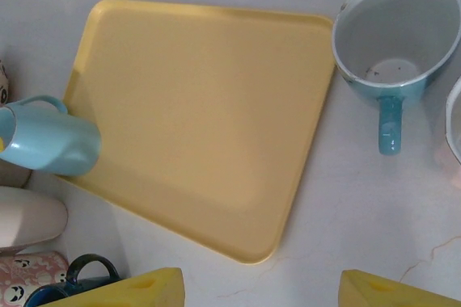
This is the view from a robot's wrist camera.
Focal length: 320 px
In a re-render with exponential distance fog, which would show weaker contrast, the handle seen at (391,105) or the teal-handled mug seen at (47,140)?
the teal-handled mug
A person faces the camera. To push the handle seen at (391,105) toward the teal-handled mug seen at (47,140), which way should they slide it, their left or right?
right
To shift the view from the handle seen at (391,105) toward the teal-handled mug seen at (47,140), should the camera pan left or right?
left
If the lens is focused on the handle seen at (391,105), should I tell the photographer to turn the focus nearer or farther to sharpen the teal-handled mug seen at (47,140)?
farther
